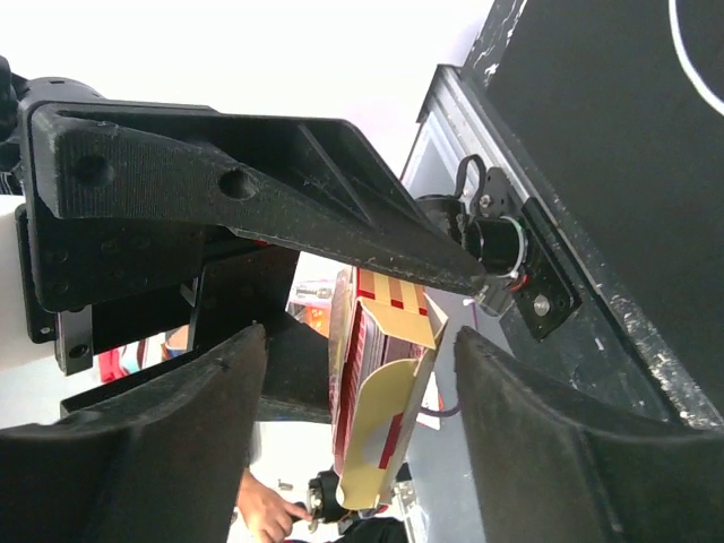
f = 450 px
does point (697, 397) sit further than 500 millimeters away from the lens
No.
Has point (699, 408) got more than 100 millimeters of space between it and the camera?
Yes.
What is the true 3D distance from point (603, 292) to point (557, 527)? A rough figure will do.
352 millimeters.
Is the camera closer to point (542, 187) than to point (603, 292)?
No.
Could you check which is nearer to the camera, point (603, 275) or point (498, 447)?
Point (498, 447).
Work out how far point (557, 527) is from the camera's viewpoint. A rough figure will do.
72 millimeters.
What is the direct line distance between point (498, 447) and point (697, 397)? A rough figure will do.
290 millimeters.
